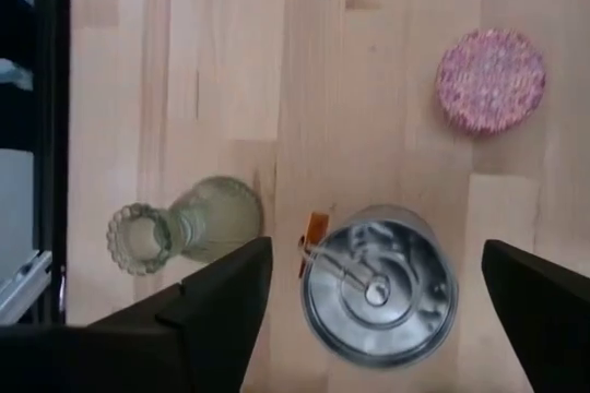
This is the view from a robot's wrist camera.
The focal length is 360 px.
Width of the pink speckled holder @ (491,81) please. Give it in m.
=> 0.062 meters.
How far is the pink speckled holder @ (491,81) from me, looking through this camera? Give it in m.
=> 0.207 meters.
